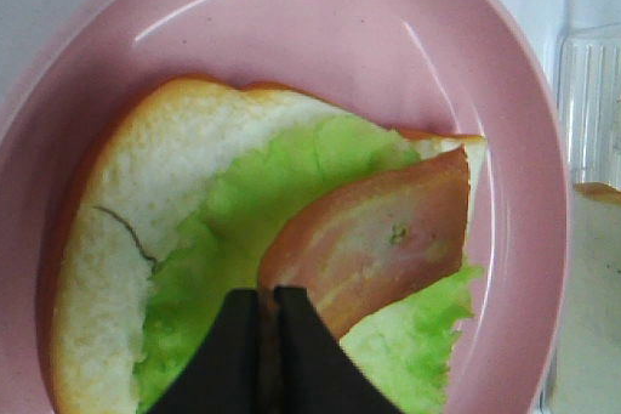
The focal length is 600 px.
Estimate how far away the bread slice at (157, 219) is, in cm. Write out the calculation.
Real size ≈ 8.2 cm
Edges: (50, 375), (247, 90)
Size in pixels = √((247 − 50)² + (375 − 90)²) = 346 px
Distance from the camera = focal length × real size ÷ size in pixels = 600 × 8.2 ÷ 346 = 14.2 cm
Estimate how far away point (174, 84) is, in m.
0.145
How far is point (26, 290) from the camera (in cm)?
13.9
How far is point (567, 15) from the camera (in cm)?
25.8
